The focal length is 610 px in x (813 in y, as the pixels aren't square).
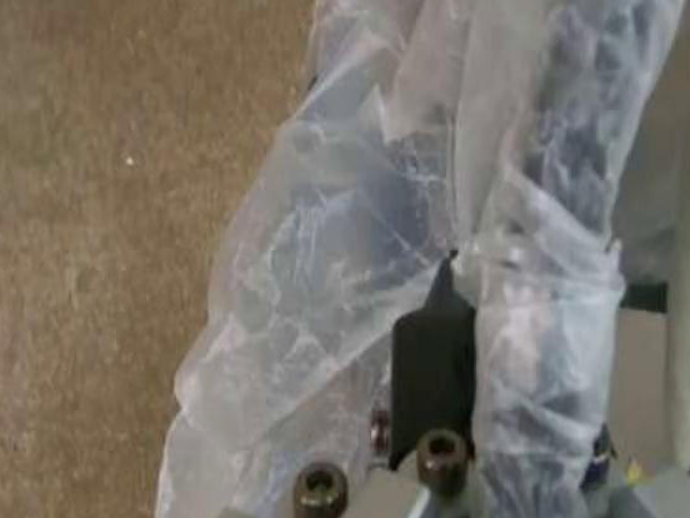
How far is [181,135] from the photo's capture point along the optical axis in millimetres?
470

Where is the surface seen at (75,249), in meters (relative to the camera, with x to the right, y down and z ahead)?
(-0.176, -0.004, 0.426)

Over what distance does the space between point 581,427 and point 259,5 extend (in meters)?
0.494

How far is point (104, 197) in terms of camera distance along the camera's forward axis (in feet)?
1.458

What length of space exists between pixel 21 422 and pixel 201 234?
5.41 inches

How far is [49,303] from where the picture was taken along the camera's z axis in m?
0.408

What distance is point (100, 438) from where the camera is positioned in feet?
1.220

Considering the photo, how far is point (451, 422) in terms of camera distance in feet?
0.350

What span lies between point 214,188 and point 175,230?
0.121 ft

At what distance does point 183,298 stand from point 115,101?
0.142 meters

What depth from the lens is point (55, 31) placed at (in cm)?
50.7

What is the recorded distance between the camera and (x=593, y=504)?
0.299 ft

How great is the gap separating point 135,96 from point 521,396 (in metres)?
0.452

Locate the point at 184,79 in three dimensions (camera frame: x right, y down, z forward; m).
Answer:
(-0.122, -0.103, 0.494)

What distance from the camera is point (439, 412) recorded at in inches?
4.24

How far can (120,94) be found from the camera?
484 mm

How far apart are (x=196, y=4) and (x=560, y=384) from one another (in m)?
0.501

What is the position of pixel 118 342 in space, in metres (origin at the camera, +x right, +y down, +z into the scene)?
(-0.140, 0.040, 0.399)
